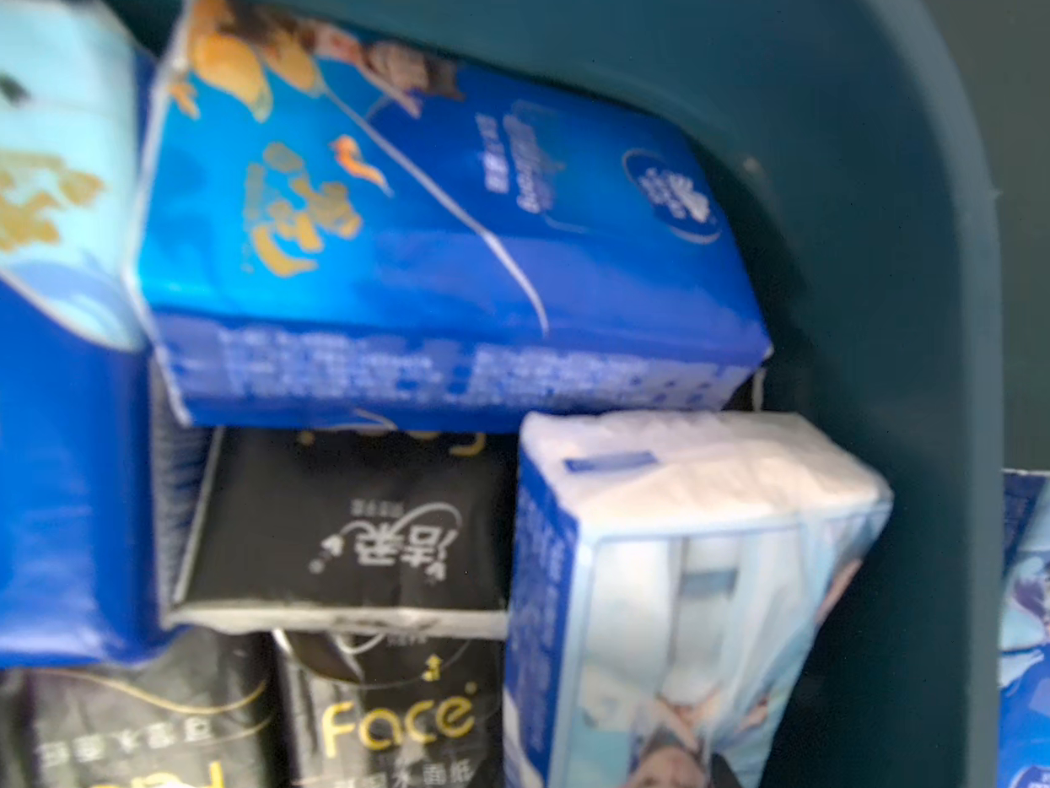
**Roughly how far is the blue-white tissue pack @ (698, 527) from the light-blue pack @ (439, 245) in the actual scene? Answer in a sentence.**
The blue-white tissue pack @ (698, 527) and the light-blue pack @ (439, 245) are 0.047 metres apart.

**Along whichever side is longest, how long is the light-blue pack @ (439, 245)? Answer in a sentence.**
From one end to the other, the light-blue pack @ (439, 245) is roughly 0.078 metres.

